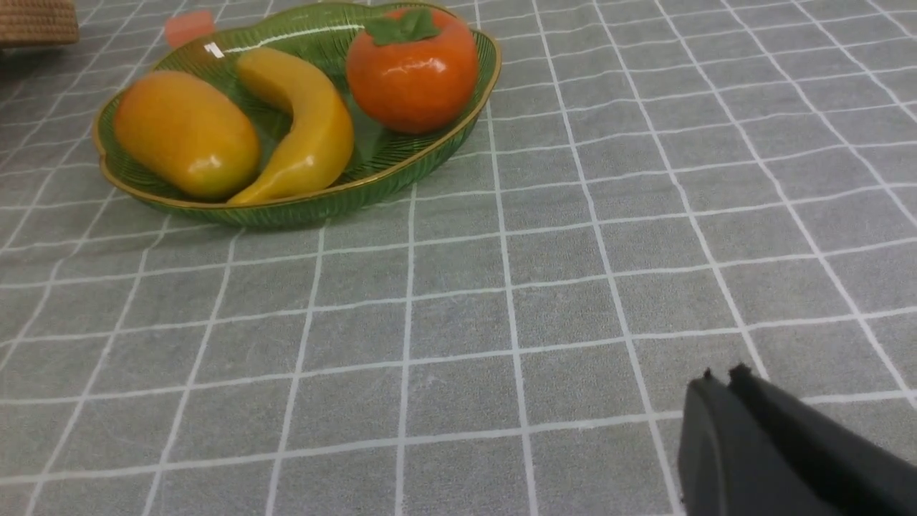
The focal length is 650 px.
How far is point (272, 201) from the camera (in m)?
0.322
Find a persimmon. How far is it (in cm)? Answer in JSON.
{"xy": [412, 54], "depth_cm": 36.2}
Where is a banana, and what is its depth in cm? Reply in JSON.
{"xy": [310, 158], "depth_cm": 34.9}
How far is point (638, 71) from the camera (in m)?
0.439
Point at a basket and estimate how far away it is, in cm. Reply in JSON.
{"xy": [39, 24], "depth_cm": 49.9}
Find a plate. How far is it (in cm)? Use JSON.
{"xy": [310, 31], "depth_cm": 48.3}
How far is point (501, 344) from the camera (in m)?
0.281
